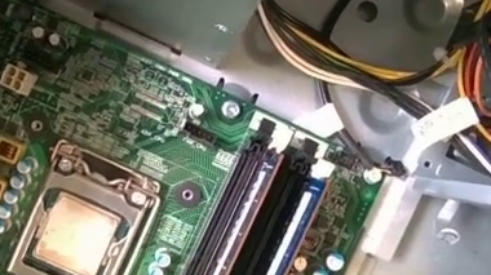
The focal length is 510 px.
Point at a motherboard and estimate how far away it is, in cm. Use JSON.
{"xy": [49, 185], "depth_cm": 22.8}
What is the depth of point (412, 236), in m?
0.255
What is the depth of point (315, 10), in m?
0.240
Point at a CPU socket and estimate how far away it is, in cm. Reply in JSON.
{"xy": [96, 209], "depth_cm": 22.8}
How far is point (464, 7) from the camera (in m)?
0.244
